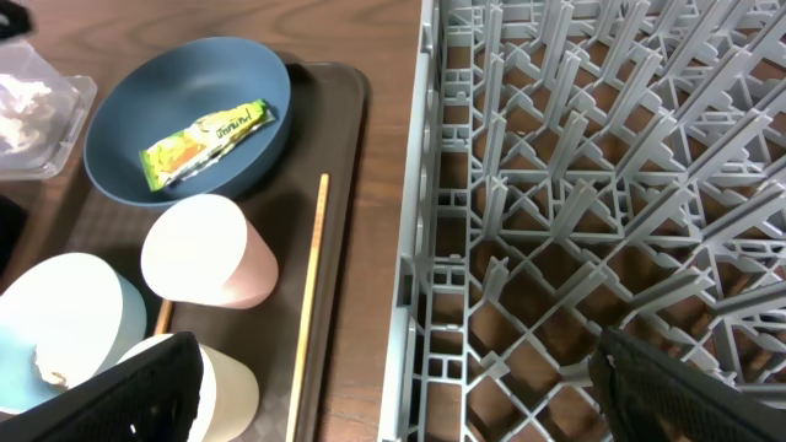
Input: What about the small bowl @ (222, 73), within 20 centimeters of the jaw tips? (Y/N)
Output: N.
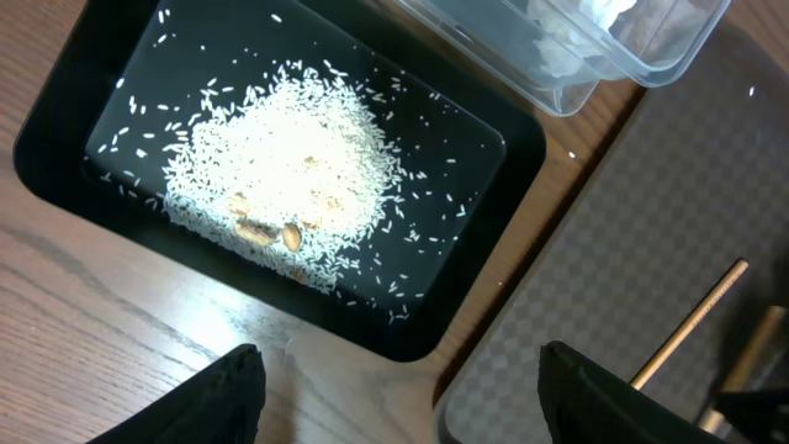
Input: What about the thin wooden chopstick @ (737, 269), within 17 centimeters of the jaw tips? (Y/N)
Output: N.
